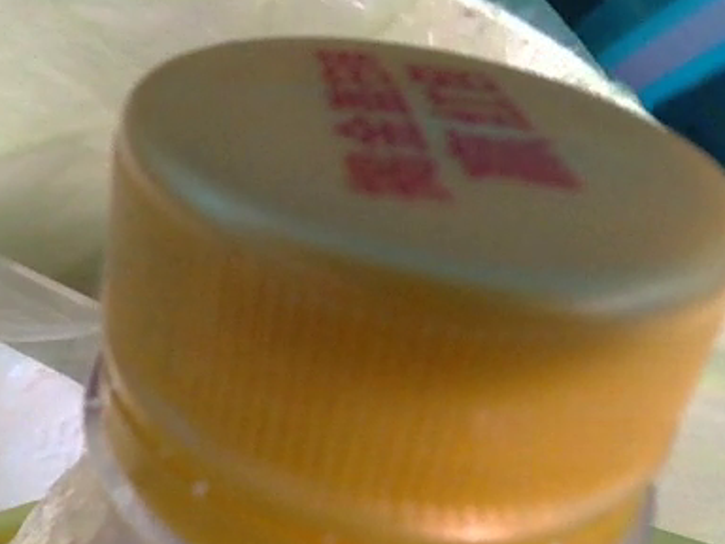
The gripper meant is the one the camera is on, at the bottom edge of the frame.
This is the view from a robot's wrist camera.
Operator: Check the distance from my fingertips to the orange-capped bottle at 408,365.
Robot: 54mm
